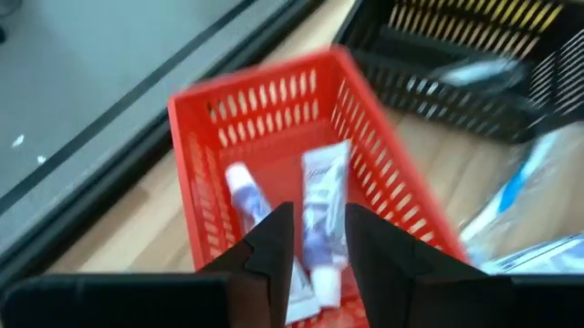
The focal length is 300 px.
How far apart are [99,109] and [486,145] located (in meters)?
1.501

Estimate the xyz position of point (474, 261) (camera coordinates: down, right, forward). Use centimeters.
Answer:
(5.5, 10.5, 17.2)

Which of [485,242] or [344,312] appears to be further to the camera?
[485,242]

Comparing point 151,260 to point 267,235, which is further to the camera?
point 151,260

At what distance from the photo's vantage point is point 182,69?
4.611 feet

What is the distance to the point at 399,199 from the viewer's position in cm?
15.7

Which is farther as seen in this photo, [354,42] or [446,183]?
[354,42]

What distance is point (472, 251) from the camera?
175 mm

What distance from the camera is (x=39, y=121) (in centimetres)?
127.3

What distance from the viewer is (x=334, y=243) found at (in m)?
0.161

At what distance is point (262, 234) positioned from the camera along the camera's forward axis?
79 millimetres

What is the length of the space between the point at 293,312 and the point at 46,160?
56.70 inches

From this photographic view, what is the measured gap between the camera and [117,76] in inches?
54.95

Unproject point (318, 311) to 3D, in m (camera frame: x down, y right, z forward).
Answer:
(0.075, 0.012, 0.153)

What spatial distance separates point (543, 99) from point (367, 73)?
12.6 centimetres

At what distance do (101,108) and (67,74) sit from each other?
326 millimetres

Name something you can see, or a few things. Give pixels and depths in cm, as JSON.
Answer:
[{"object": "red basket", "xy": [246, 100], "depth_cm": 19.0}]

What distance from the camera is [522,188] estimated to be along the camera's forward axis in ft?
0.618
